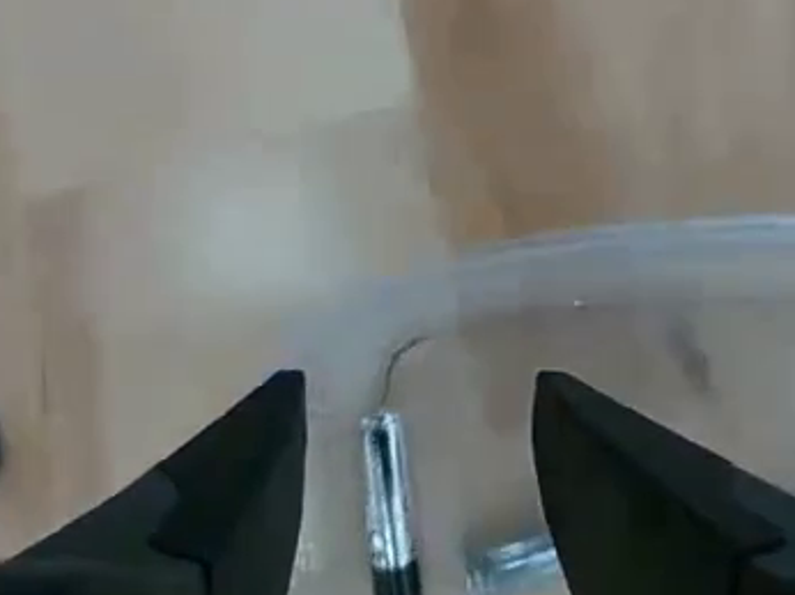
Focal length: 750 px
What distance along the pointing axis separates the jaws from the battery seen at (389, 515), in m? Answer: 0.044
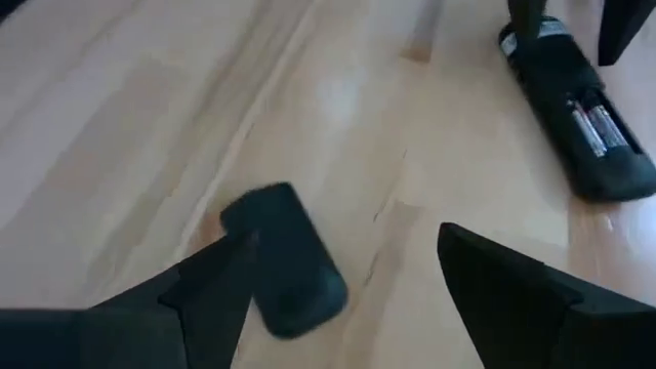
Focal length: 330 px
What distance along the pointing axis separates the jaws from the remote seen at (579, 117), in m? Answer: 0.102
